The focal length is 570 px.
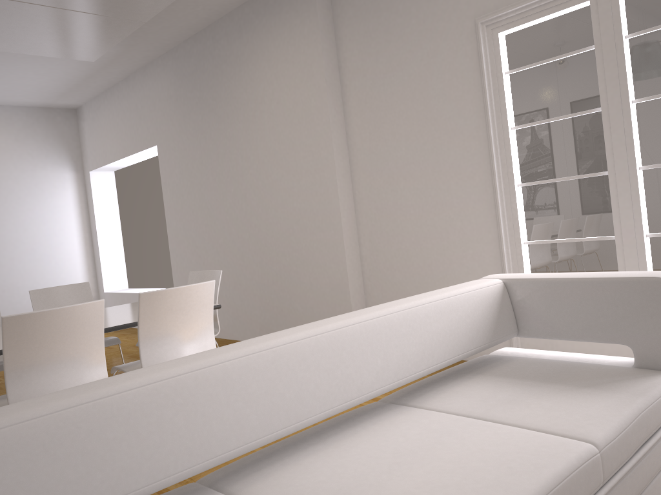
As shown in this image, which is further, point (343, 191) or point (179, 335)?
point (343, 191)

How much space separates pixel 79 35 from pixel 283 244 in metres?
2.89

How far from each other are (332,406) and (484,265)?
2.81 m

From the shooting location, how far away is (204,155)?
657 cm

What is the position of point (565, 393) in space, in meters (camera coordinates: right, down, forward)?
(0.78, 0.52, 1.90)

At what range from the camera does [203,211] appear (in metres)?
6.71

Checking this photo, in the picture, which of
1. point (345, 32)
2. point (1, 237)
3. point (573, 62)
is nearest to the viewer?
point (573, 62)

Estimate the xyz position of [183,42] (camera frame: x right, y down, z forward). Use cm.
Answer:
(-172, -226, 668)

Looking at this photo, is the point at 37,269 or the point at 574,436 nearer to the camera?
the point at 574,436

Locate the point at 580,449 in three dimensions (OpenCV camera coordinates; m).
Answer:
(0.65, 0.56, 1.48)

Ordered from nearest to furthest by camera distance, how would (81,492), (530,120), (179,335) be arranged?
(81,492) → (179,335) → (530,120)

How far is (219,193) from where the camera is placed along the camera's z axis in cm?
643

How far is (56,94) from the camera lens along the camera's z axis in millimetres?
8254

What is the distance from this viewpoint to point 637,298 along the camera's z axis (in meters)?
2.11

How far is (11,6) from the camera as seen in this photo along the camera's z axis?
15.9 feet

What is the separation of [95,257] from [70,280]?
525mm

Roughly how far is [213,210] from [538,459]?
550 centimetres

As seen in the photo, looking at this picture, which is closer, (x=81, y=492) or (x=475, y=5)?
(x=81, y=492)

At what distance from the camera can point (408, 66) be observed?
4.59 m

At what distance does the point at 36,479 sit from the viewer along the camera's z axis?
3.81ft

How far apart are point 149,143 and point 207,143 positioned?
1.42m

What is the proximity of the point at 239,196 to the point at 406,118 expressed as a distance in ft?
7.42

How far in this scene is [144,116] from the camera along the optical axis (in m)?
7.55
